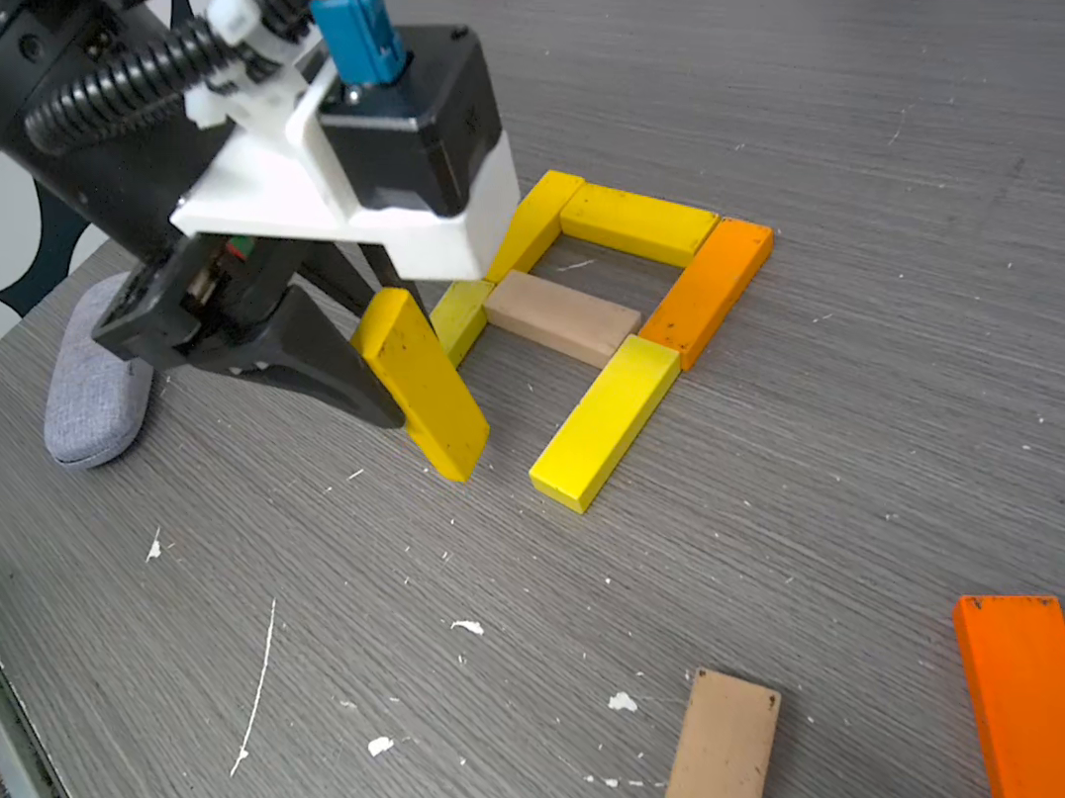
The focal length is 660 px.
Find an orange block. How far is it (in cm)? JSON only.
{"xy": [1052, 784], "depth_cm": 20.0}
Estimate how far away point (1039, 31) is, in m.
0.376
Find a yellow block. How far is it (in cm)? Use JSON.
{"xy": [617, 405], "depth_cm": 32.1}
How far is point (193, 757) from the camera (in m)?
0.317
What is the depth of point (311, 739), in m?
0.301
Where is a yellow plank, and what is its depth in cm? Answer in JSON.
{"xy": [392, 339], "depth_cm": 24.9}
